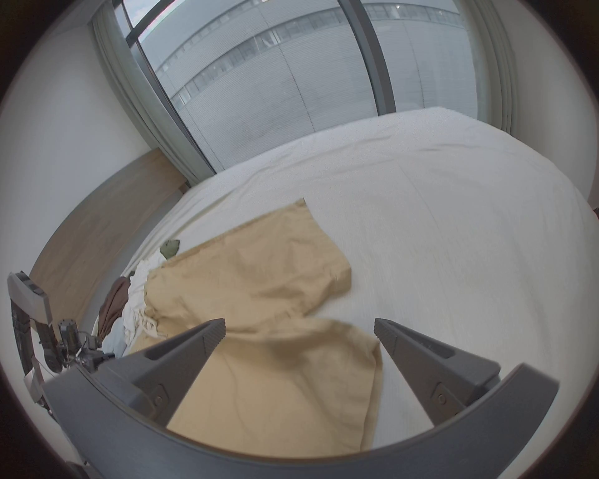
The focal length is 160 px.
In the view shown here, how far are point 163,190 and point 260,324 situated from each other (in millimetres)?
1339

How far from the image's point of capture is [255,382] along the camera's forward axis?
0.14 m

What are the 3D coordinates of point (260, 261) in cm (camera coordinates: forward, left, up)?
(25.6, 6.3, -3.4)

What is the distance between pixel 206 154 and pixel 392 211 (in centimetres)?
141.8

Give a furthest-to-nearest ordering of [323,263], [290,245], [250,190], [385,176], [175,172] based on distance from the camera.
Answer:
[175,172], [250,190], [385,176], [290,245], [323,263]

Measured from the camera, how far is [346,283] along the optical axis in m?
0.17

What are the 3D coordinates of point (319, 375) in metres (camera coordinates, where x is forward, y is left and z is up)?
(0.117, -0.018, -0.119)

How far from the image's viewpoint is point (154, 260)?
15.63 inches

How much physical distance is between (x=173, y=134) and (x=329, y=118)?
3.604ft

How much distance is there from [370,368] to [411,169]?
1.177 ft

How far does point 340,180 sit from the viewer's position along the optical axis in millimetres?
351

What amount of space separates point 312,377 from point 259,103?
129.1 cm

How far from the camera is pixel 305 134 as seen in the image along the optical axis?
0.98 metres

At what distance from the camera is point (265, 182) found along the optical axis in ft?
1.70

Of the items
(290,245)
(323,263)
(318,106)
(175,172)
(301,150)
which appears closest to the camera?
(323,263)

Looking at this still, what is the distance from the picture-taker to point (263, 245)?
286mm

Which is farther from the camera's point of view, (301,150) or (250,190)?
(301,150)

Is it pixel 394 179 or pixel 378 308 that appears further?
pixel 394 179

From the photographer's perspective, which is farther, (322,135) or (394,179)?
(322,135)

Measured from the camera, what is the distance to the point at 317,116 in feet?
2.93

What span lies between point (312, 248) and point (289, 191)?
0.728ft

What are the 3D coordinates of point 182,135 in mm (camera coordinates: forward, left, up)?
(891, 852, 763)

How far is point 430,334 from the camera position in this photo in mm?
110
